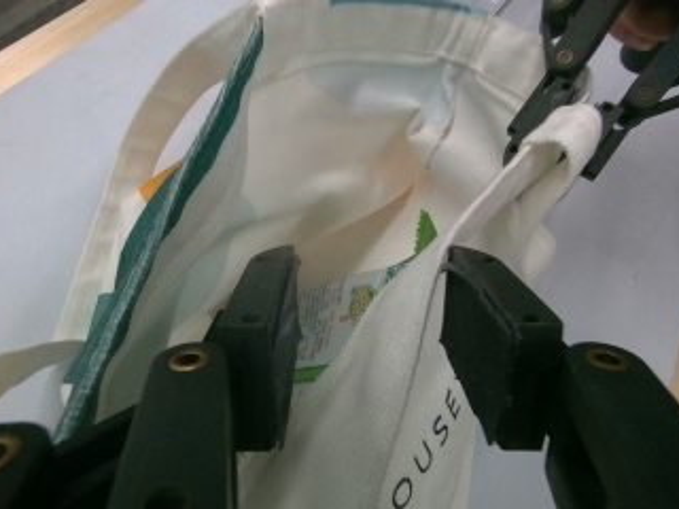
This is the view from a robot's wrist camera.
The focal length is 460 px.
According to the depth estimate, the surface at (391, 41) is 220 millimetres from the camera.
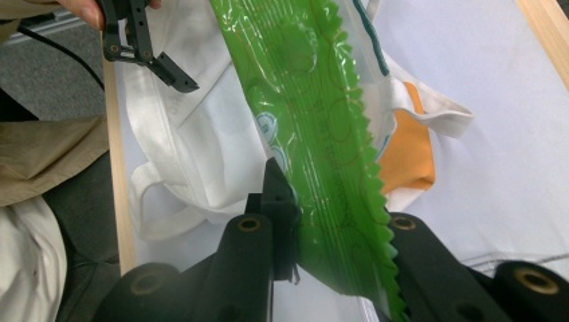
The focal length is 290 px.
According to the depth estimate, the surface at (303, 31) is 76 millimetres from the camera.
